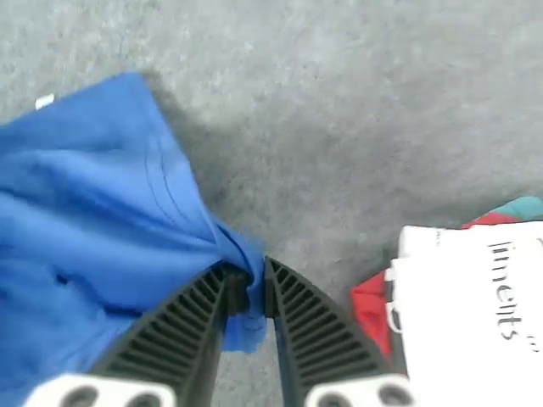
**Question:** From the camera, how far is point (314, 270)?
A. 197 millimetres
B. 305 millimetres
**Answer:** B

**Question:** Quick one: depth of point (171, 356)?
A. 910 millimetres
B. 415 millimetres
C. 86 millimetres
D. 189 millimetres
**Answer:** C

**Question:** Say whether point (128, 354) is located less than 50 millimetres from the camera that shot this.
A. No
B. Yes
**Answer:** A

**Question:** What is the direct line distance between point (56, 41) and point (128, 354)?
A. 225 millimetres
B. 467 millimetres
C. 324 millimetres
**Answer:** C

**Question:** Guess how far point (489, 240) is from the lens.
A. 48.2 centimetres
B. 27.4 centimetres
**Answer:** B

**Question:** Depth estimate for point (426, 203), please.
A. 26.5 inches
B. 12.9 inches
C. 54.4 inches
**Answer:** B

